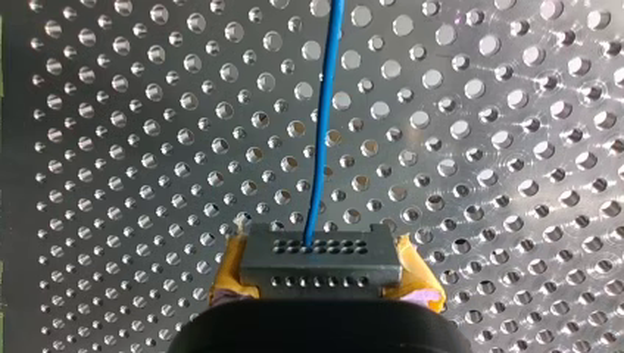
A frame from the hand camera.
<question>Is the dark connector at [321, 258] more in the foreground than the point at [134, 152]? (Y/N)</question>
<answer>Y.</answer>
